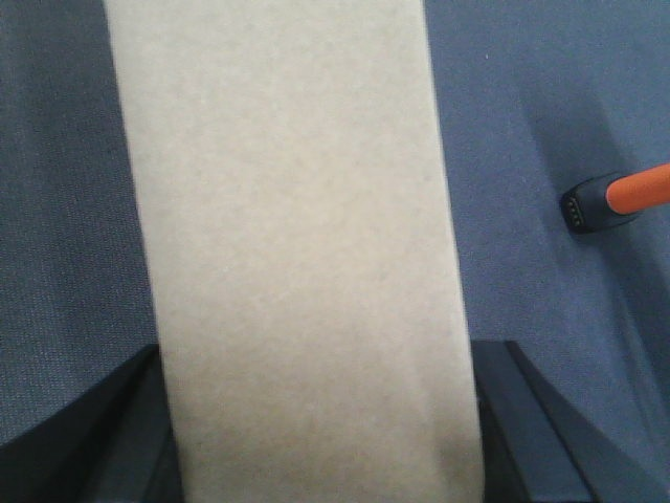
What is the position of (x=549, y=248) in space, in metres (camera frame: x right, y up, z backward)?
(0.199, -0.016, -0.467)

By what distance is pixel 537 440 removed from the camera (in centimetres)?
7.0

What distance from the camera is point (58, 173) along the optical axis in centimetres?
32.0

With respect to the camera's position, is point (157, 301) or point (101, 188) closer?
point (157, 301)

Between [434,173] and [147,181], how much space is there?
4.6 cm

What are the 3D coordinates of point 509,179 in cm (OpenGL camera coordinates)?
(16.3, 4.5, -46.5)

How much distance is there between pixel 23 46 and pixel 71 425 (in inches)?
13.03

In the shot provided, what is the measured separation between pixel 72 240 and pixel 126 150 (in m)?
0.066

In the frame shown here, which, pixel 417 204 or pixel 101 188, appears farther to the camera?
pixel 101 188

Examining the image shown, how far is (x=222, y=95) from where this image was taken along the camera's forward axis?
81 mm

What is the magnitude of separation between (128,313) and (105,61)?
166 millimetres

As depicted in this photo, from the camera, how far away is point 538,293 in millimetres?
451

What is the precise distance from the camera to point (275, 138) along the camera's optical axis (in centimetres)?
8.1

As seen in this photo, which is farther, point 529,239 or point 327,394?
point 529,239

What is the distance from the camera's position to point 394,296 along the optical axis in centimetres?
8.1

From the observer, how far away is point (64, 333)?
304 millimetres

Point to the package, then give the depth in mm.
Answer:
[294,241], 80 mm

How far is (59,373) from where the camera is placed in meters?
0.298
